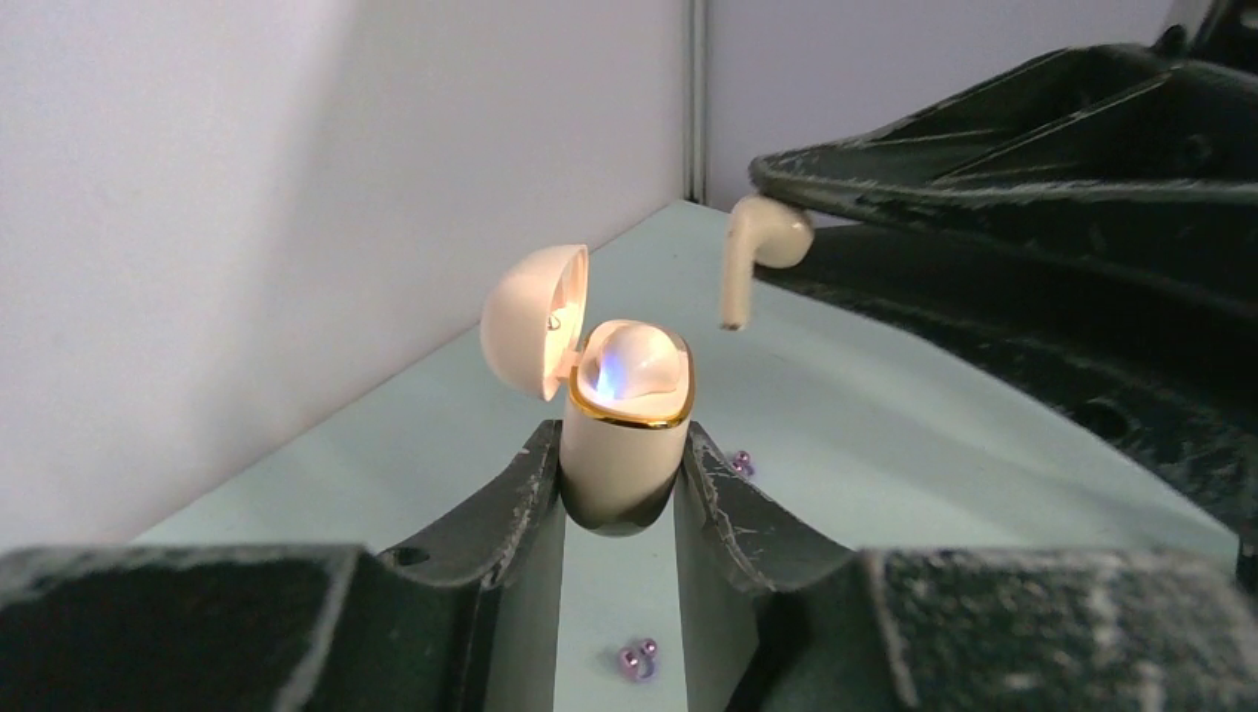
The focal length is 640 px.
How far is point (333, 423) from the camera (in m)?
0.635
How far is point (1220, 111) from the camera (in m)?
0.113
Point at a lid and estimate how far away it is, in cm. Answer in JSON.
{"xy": [534, 304], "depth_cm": 10.7}
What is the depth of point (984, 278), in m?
0.126
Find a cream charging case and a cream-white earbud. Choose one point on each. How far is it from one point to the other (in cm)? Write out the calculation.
Cream charging case: pixel (622, 441), depth: about 10.6 cm
Cream-white earbud: pixel (640, 356), depth: about 11.1 cm
Gap across the image: about 1.4 cm
Depth gap = 11.1 - 10.6 = 0.5 cm
Total distance = sqrt(gap across the image^2 + depth gap^2) = sqrt(1.4^2 + 0.5^2) = 1.5 cm
